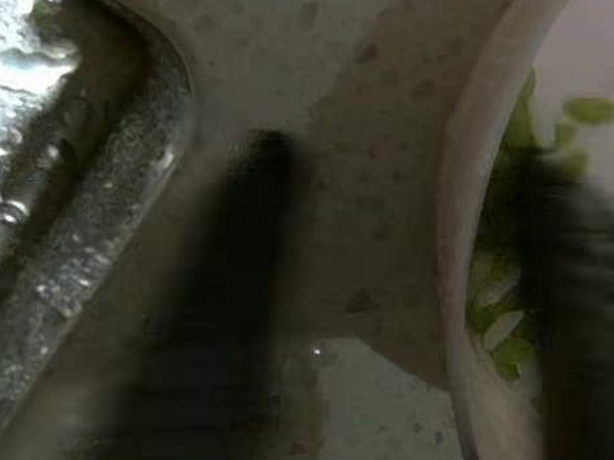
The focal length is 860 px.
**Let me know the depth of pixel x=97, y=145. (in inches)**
Looks like 12.4 inches.

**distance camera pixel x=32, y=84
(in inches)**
12.3 inches, roughly.

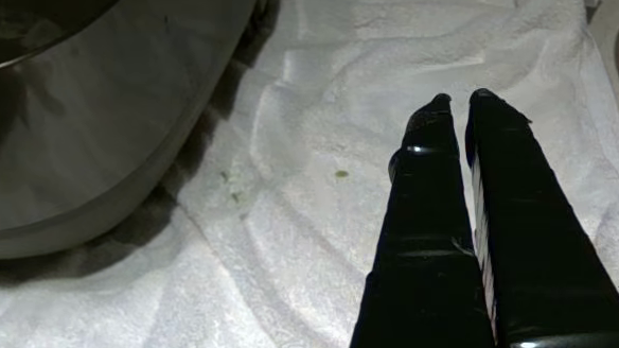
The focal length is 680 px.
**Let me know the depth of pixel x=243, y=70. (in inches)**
Looks like 20.0 inches.

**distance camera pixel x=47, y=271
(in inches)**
16.1 inches, roughly.

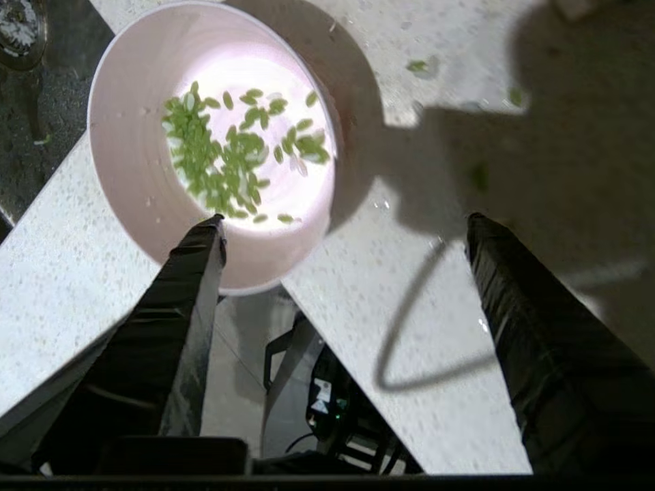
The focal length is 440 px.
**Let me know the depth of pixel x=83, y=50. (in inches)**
Looks like 19.2 inches.

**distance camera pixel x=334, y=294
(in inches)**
9.1 inches, roughly.

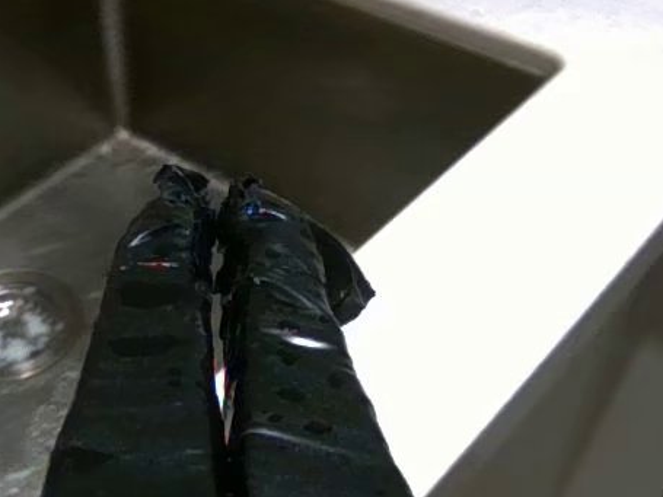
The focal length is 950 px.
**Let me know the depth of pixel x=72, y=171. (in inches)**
Looks like 32.5 inches.

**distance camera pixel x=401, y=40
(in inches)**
25.7 inches, roughly.

